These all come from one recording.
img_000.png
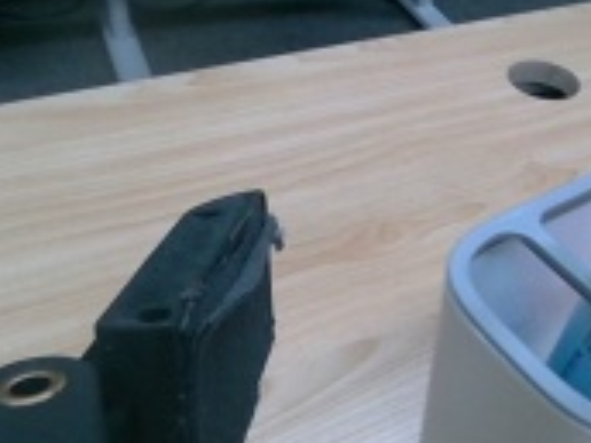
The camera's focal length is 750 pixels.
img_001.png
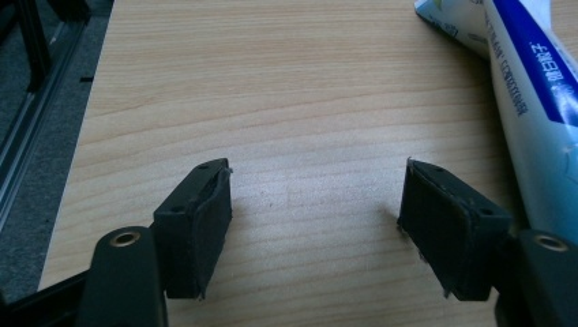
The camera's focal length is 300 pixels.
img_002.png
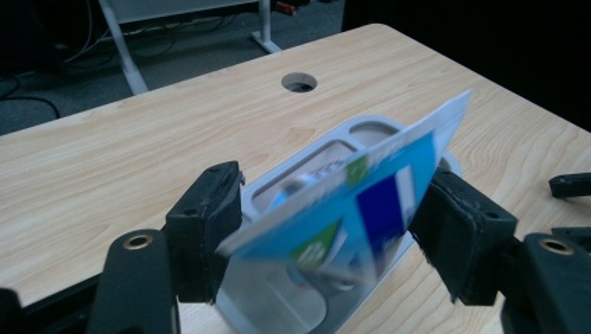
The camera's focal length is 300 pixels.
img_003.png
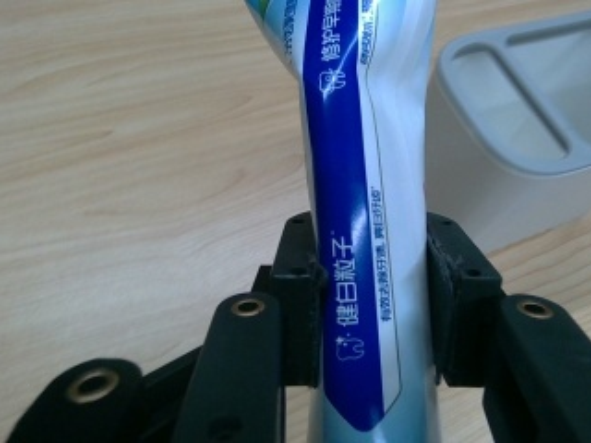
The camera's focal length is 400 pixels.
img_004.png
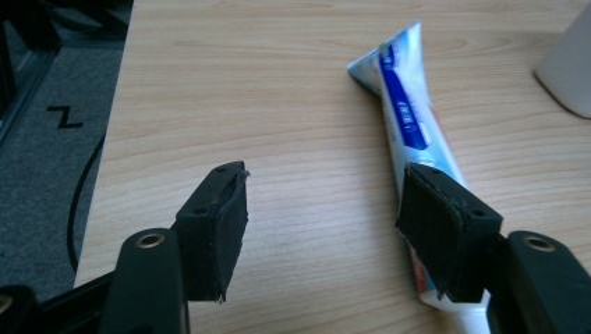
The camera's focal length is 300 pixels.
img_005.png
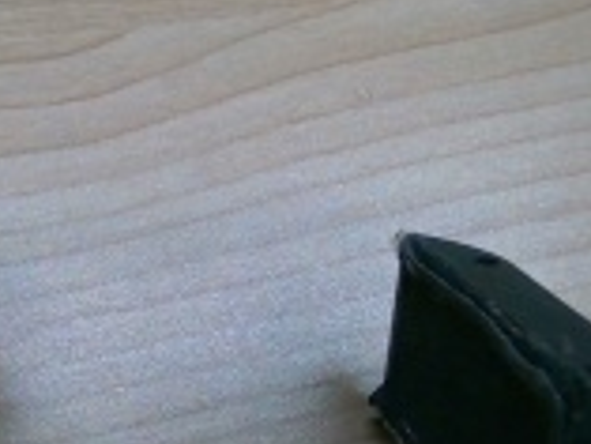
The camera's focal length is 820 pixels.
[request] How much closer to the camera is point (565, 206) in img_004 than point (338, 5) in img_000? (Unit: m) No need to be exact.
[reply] 1.7
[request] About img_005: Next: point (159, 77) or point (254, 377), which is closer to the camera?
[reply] point (254, 377)
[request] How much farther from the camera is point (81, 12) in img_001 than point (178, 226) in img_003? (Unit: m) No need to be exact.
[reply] 1.0
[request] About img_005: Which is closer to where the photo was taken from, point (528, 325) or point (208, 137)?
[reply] point (528, 325)
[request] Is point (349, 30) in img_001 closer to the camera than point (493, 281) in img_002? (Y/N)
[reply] N.
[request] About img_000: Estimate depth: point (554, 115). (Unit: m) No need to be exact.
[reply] 0.5
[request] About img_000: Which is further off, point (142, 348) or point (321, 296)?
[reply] point (321, 296)
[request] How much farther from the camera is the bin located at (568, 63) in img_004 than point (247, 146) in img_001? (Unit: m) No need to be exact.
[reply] 0.1
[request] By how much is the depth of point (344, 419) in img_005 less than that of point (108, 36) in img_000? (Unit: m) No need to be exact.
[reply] 1.6
